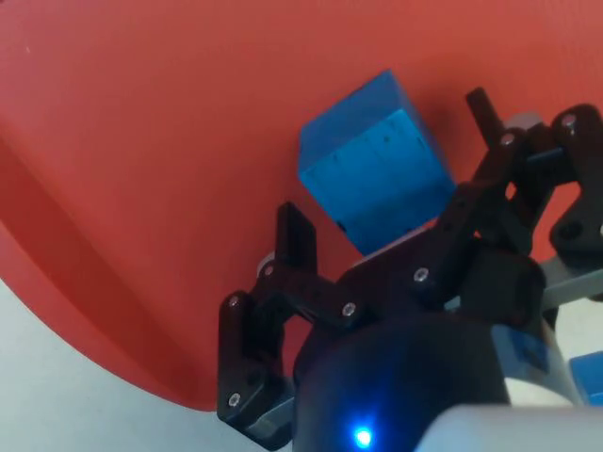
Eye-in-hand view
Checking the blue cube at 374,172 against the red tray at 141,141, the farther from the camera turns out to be the red tray.
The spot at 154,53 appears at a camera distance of 244mm.
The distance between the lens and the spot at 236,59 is 246mm.
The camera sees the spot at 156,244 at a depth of 298mm.
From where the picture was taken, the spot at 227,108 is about 258mm away.
